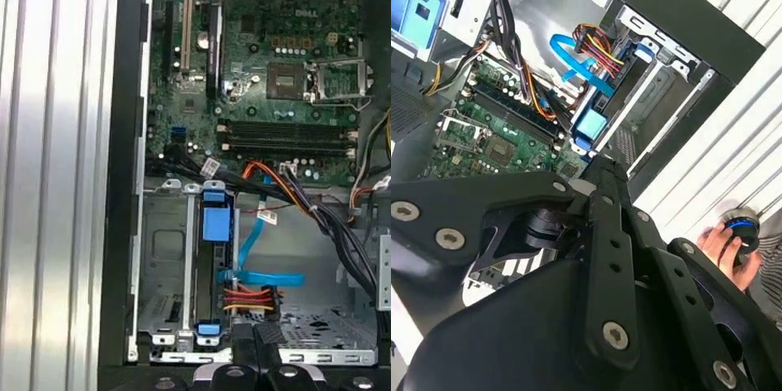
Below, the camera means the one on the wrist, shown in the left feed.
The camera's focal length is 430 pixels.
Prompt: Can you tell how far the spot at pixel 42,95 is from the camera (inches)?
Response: Its depth is about 20.0 inches.

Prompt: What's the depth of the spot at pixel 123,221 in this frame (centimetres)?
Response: Its depth is about 32.7 centimetres.

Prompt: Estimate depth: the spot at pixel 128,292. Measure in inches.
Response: About 12.9 inches.

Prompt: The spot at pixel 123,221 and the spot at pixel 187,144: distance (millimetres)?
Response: About 179 millimetres apart.

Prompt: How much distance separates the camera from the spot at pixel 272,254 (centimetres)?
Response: It's about 49.8 centimetres away.

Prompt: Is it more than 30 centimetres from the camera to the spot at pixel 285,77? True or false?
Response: true

